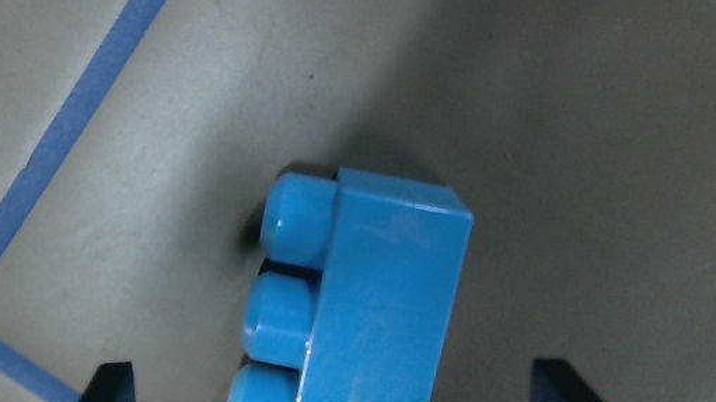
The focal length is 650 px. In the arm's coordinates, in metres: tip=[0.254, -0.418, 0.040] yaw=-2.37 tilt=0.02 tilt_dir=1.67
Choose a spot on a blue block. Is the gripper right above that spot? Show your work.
Blue block: at (348, 346)
Going straight down, the gripper lands at: (330, 325)
Error right in the image ≈ 0.005 m
Error up in the image ≈ -0.006 m
Image right, in the arm's axes = (cos(yaw), sin(yaw)) = (cos(-2.37), sin(-2.37)) = (-0.717, -0.697)
Image up, in the arm's axes = (-sin(yaw), cos(yaw)) = (0.697, -0.717)
Move = error right × image right + error up × image up = 0.005 × (-0.717, -0.697) + (-0.006) × (0.697, -0.717) = (-0.008, 0.001) m
Target = tip + move = (0.254, -0.418) + (-0.008, 0.001) = (0.246, -0.417) m
Length of the move = √((-0.008)² + 0.001²) = 0.008 m
Lined up (within 0.02 m)? 0.008 < 0.02, so yes
